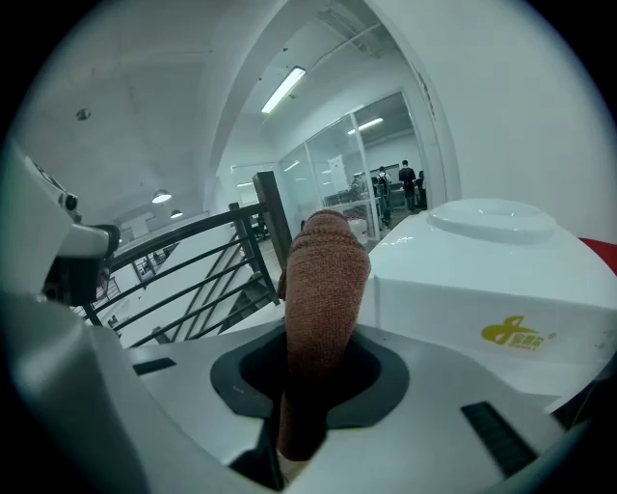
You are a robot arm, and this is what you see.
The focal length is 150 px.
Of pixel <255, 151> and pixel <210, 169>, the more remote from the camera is pixel <255, 151>.
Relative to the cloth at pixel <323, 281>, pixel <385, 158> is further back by 13 feet.
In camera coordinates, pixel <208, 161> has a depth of 7 feet.
